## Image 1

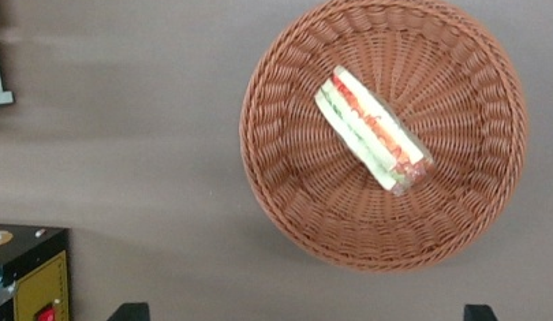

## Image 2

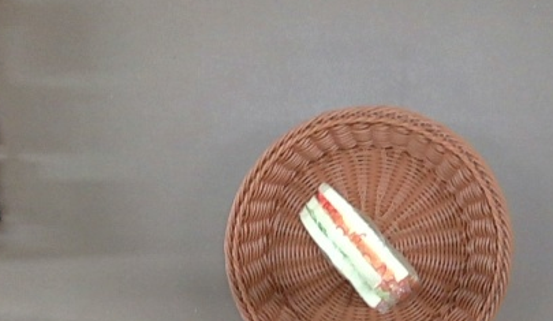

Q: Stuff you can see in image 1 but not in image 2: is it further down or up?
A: Down.
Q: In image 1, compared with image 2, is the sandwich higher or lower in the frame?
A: Higher.
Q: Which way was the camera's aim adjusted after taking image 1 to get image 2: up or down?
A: Up.
